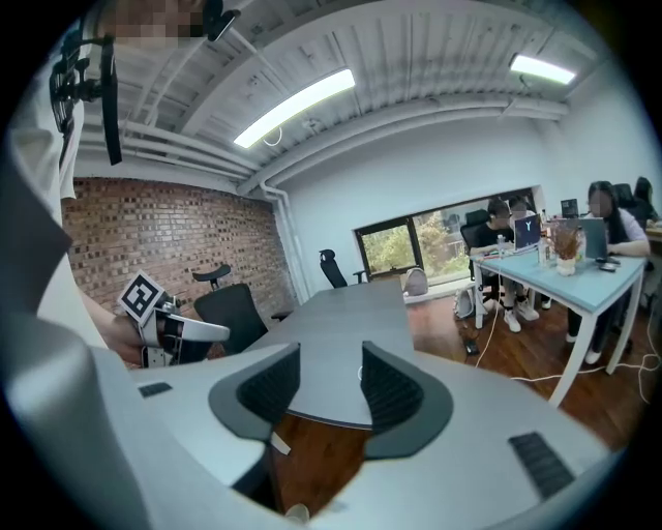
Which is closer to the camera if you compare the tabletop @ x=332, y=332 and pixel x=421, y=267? The tabletop @ x=332, y=332, I think.
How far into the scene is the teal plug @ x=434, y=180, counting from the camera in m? There isn't a teal plug in this view.
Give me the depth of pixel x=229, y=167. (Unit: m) It's about 1.65 meters away.
